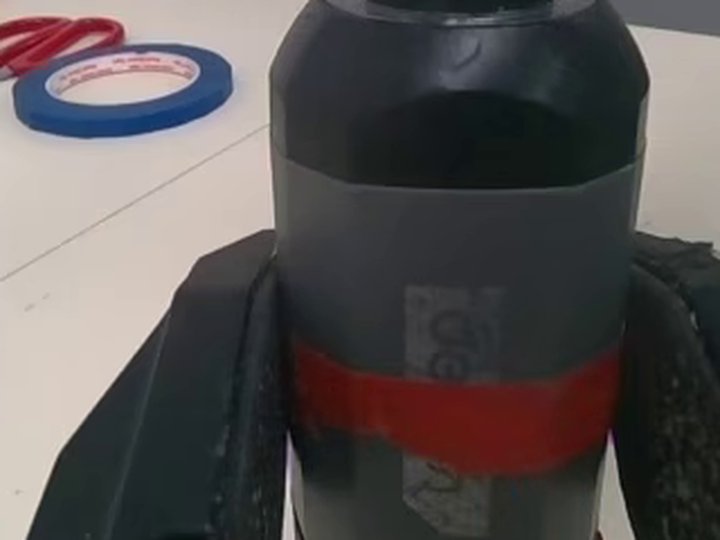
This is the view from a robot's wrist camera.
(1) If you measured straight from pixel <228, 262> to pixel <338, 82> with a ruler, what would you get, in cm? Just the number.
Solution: 2.4
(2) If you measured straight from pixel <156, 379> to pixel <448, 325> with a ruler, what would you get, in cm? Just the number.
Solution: 2.3
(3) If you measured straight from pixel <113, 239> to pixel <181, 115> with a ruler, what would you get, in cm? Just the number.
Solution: 10.7
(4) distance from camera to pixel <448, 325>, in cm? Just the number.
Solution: 7.1
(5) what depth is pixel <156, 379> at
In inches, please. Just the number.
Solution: 2.7
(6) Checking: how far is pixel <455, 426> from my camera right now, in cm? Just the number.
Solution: 7.5
